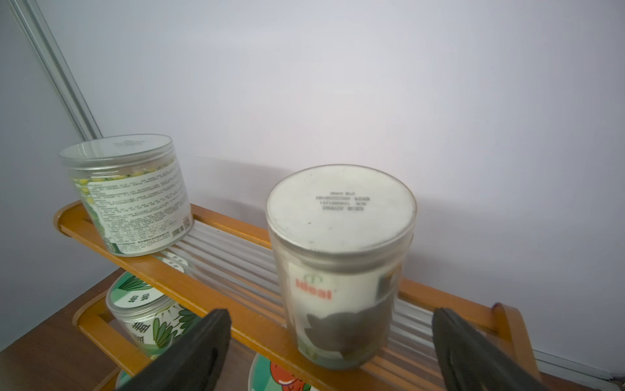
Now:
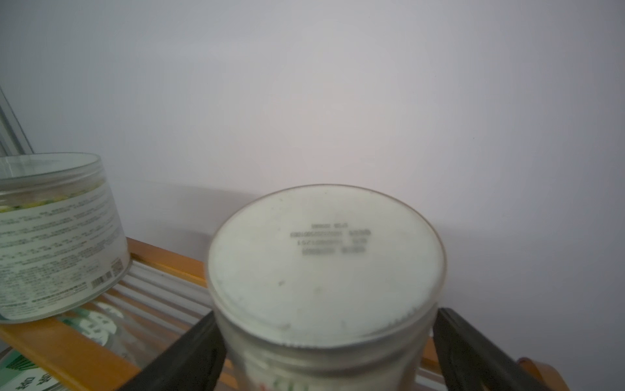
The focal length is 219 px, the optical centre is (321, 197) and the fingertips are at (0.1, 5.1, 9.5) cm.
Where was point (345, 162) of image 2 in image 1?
[360, 143]
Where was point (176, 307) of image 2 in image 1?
[231, 254]
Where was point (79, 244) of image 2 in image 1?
[164, 204]
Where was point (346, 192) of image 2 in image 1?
[357, 171]
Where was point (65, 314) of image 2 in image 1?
[156, 253]
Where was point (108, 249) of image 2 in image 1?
[181, 209]
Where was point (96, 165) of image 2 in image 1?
[170, 145]
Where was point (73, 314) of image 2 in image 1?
[160, 254]
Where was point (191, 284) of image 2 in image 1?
[239, 238]
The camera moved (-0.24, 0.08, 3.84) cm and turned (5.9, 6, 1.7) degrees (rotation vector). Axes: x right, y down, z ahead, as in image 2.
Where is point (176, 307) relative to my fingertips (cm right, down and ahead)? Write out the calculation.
Match in image 1: (231, 254)
Lens distortion: small
With the camera's turn undone = (231, 254) rotated by (-5.9, -6, -1.7) degrees = (201, 286)
Parallax in x = 201 - 176 = 25 px
Pixels from centre = 201 - 321 = -120 px
Depth = (focal length * move right - pixels from centre * move ahead) / parallax = (219 * (-0.24) - (-120) * 3.84) / 25 = (-52.56 - (-460.8)) / 25 = 408.24 / 25 = 16.3 cm
Right of the camera ≈ -10.9 cm
Down from the camera ≈ 7.7 cm
Offset = (right, down, depth) - fingertips = (-10.9, 7.7, 16.3) - (0.1, 5.1, 9.5) = (-11.0, 2.6, 6.8) cm
Would closing now pinch that exact spot? no
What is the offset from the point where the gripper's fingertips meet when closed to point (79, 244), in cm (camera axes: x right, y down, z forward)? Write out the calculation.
Match in image 1: (164, 204)
Lens distortion: small
With the camera's turn undone = (164, 204) rotated by (-5.9, -6, -1.7) degrees = (125, 234)
Parallax in x = 125 - 79 = 46 px
Pixels from centre = 125 - 321 = -196 px
Depth = (focal length * move right - pixels from centre * move ahead) / parallax = (219 * (-0.24) - (-196) * 3.84) / 46 = (-52.56 - (-752.64)) / 46 = 700.08 / 46 = 15.2 cm
Right of the camera ≈ -16.9 cm
Down from the camera ≈ 3.0 cm
Offset = (right, down, depth) - fingertips = (-16.9, 3.0, 15.2) - (0.1, 5.1, 9.5) = (-17.0, -2.1, 5.7) cm
Would closing now pinch that exact spot? no
